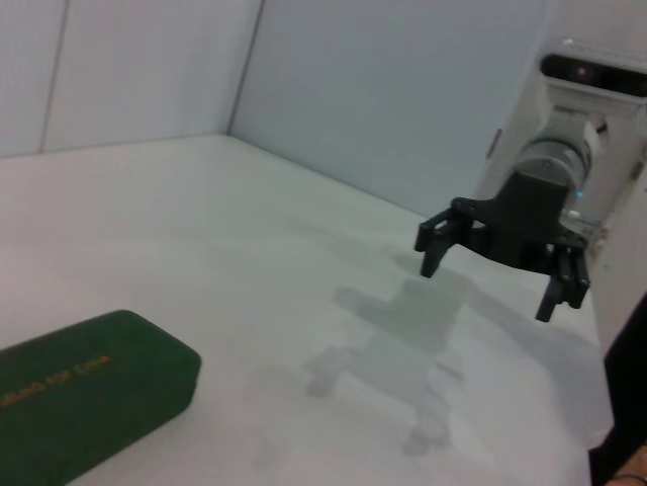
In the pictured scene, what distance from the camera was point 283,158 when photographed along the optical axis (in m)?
0.94

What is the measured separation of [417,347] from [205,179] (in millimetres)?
345

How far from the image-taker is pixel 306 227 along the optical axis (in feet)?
2.27

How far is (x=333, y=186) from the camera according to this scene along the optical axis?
884 millimetres

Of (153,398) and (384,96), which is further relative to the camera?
(384,96)

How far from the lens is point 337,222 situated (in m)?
0.74

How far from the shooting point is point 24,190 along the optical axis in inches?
21.00

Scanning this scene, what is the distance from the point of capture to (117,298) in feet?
1.41

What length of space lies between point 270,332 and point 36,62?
0.33 m

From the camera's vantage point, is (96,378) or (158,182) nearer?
(96,378)

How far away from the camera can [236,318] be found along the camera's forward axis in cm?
45.5

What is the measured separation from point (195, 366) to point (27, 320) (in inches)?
4.53

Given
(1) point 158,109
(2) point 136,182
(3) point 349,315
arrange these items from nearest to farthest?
(3) point 349,315
(2) point 136,182
(1) point 158,109

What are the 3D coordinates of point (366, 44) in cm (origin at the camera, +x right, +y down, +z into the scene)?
(6.8, -27.8, 85.0)

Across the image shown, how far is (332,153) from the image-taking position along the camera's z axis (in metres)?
0.91

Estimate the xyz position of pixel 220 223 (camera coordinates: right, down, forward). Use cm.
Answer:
(-9.7, -2.3, 61.7)

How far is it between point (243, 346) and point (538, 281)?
0.48 metres

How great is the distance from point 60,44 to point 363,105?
0.43 metres

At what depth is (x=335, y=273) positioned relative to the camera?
0.60 meters

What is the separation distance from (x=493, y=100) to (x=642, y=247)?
1.12 m

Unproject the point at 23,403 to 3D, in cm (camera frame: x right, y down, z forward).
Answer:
(-12.8, 6.8, 27.0)

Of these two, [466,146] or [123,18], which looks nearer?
[123,18]

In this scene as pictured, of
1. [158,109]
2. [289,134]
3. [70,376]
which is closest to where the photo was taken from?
[70,376]
